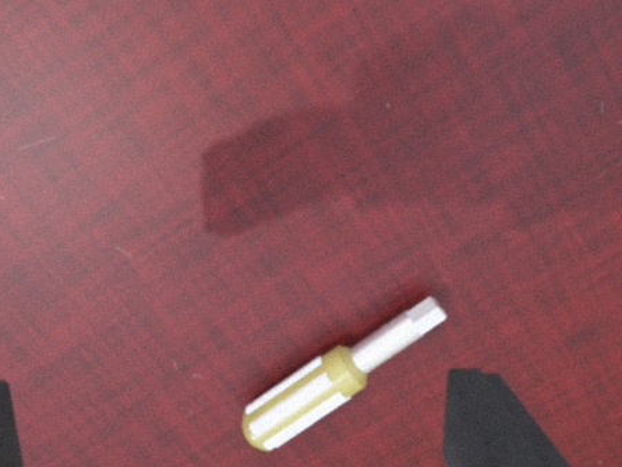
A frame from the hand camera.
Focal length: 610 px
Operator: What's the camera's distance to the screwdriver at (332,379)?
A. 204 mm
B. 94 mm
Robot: A
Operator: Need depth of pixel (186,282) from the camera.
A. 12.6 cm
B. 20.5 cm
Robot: B
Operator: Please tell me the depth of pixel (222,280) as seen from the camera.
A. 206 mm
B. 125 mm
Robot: A
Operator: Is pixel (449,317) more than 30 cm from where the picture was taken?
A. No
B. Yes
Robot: A
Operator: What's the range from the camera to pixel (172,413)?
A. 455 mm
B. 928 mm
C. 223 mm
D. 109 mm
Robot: C
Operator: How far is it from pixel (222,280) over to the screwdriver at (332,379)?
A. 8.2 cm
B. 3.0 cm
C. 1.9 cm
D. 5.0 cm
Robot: D
